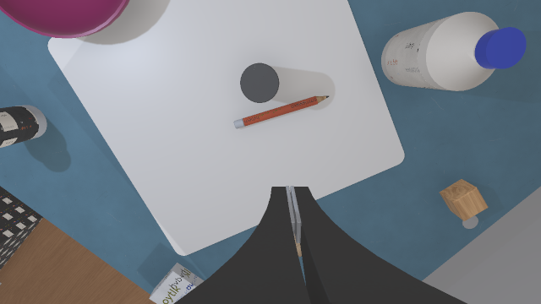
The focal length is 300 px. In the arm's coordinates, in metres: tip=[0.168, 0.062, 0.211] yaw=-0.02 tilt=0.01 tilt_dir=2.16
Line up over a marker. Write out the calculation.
Marker: at (278, 111)
Where the gripper would land: (277, 116)
Offset right in the picture: about 0.001 m
Offset up in the picture: about 0.008 m
Picture right, in the arm's axes = (cos(yaw), sin(yaw)) = (cos(-0.02), sin(-0.02)) = (1.000, -0.020)
Picture up, in the arm's axes = (-sin(yaw), cos(yaw)) = (0.020, 1.000)
Move = offset right * picture right + offset up * picture up = 0.001 * (1.000, -0.020) + 0.008 * (0.020, 1.000) = (0.001, 0.008) m
Goal = tip + move = (0.168, 0.062) + (0.001, 0.008) = (0.169, 0.070) m
Distance to move = sqrt(0.001^2 + 0.008^2) = 0.008 m
Already lined up (within 0.02 m)? 0.008 < 0.02, so yes
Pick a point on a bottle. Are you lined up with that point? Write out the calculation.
Bottle: at (451, 52)
Where the gripper would land: (277, 116)
Offset right in the picture: about 0.146 m
Offset up in the picture: about 0.076 m
Picture right, in the arm's axes = (cos(yaw), sin(yaw)) = (cos(-0.02), sin(-0.02)) = (1.000, -0.020)
Picture up, in the arm's axes = (-sin(yaw), cos(yaw)) = (0.020, 1.000)
Move = offset right * picture right + offset up * picture up = 0.146 * (1.000, -0.020) + 0.076 * (0.020, 1.000) = (0.148, 0.073) m
Goal = tip + move = (0.168, 0.062) + (0.148, 0.073) = (0.316, 0.135) m
Distance to move = sqrt(0.148^2 + 0.073^2) = 0.165 m
Lined up (within 0.02 m)? 0.165 >= 0.02, so no
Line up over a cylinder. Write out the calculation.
Cylinder: at (259, 83)
Where the gripper would land: (277, 116)
Offset right in the picture: about -0.021 m
Offset up in the picture: about 0.048 m
Picture right, in the arm's axes = (cos(yaw), sin(yaw)) = (cos(-0.02), sin(-0.02)) = (1.000, -0.020)
Picture up, in the arm's axes = (-sin(yaw), cos(yaw)) = (0.020, 1.000)
Move = offset right * picture right + offset up * picture up = -0.021 * (1.000, -0.020) + 0.048 * (0.020, 1.000) = (-0.020, 0.048) m
Goal = tip + move = (0.168, 0.062) + (-0.020, 0.048) = (0.148, 0.110) m
Distance to move = sqrt((-0.020)^2 + 0.048^2) = 0.052 m
Already lined up (within 0.02 m)? 0.052 >= 0.02, so no
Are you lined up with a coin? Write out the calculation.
Coin: at (471, 222)
Where the gripper would land: (277, 116)
Offset right in the picture: about 0.290 m
Offset up in the picture: about -0.156 m
Picture right, in the arm's axes = (cos(yaw), sin(yaw)) = (cos(-0.02), sin(-0.02)) = (1.000, -0.020)
Picture up, in the arm's axes = (-sin(yaw), cos(yaw)) = (0.020, 1.000)
Move = offset right * picture right + offset up * picture up = 0.290 * (1.000, -0.020) + (-0.156) * (0.020, 1.000) = (0.287, -0.162) m
Goal = tip + move = (0.168, 0.062) + (0.287, -0.162) = (0.455, -0.100) m
Distance to move = sqrt(0.287^2 + (-0.162)^2) = 0.330 m
Lined up (within 0.02 m)? 0.330 >= 0.02, so no
